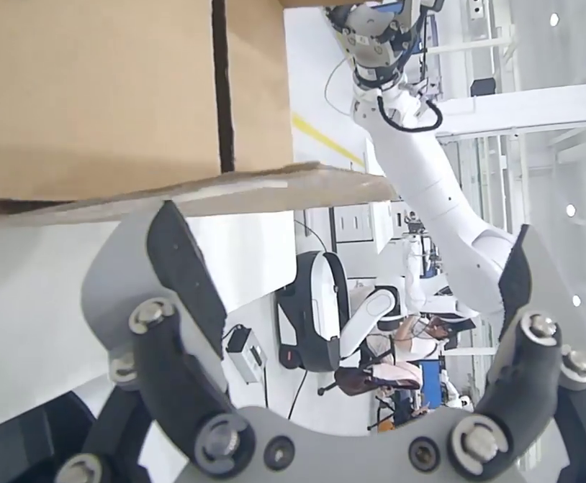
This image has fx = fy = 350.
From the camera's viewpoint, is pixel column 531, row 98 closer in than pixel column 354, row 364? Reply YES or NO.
NO.
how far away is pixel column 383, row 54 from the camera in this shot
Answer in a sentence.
Pixel column 383, row 54 sits about 0.38 metres away.
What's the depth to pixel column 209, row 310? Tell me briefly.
Maybe 0.11 metres.
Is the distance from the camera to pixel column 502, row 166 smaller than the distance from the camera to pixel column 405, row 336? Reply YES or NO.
NO.
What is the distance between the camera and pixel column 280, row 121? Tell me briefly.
Maybe 0.38 metres.
